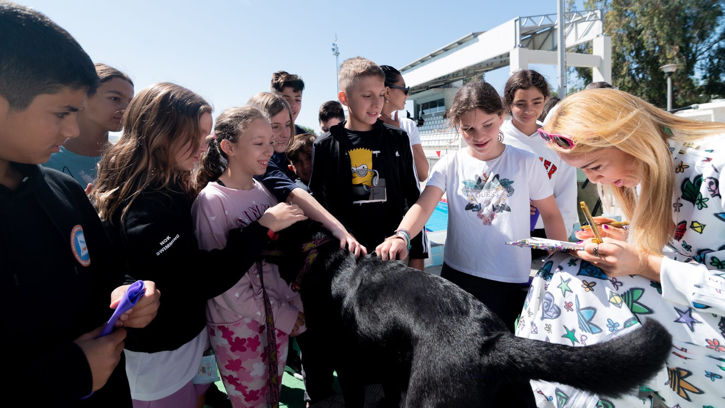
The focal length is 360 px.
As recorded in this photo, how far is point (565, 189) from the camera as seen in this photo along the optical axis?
9.92 ft

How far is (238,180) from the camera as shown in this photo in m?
2.12

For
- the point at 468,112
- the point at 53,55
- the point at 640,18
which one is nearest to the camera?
the point at 53,55

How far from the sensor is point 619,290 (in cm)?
150

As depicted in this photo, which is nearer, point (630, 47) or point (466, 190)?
point (466, 190)

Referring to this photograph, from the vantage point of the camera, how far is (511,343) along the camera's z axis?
52.6 inches

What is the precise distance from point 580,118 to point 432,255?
3066mm

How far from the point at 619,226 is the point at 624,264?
501 mm

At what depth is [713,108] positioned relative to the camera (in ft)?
26.1

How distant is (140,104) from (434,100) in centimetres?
2751

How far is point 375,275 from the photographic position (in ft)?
5.94

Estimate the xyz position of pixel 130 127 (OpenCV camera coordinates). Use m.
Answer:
(-1.18, -0.39, 1.80)

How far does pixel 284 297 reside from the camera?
2.19 m

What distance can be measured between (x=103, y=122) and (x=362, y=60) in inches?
71.6

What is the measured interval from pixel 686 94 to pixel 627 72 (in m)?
3.25

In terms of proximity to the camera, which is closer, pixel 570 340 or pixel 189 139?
pixel 570 340

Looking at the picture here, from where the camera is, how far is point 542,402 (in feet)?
5.57

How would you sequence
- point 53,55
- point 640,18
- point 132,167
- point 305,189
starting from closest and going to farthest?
point 53,55 < point 132,167 < point 305,189 < point 640,18

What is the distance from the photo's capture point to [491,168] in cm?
234

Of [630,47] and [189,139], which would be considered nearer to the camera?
[189,139]

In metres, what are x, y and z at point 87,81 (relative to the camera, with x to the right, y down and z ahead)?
(-0.86, -0.38, 1.11)

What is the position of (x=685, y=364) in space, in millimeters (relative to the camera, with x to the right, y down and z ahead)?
(1235, 614, 1359)

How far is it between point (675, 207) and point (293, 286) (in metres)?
1.82
